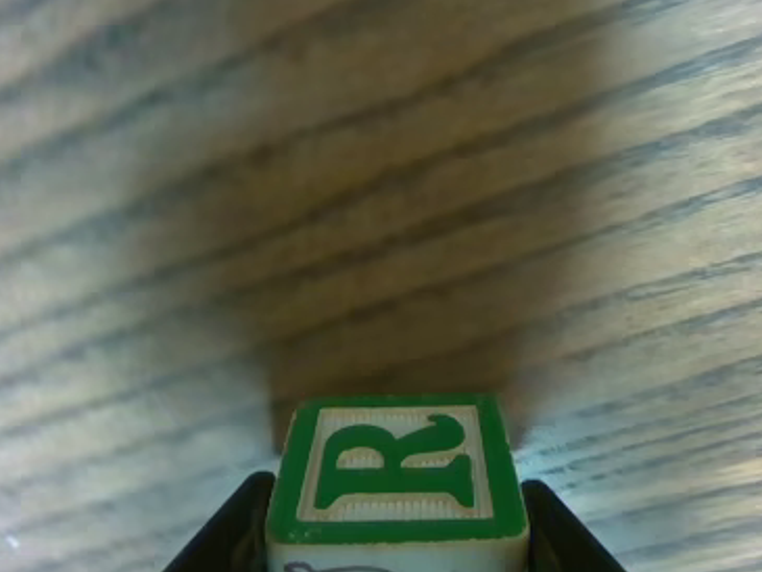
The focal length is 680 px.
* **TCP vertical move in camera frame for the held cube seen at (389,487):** Up
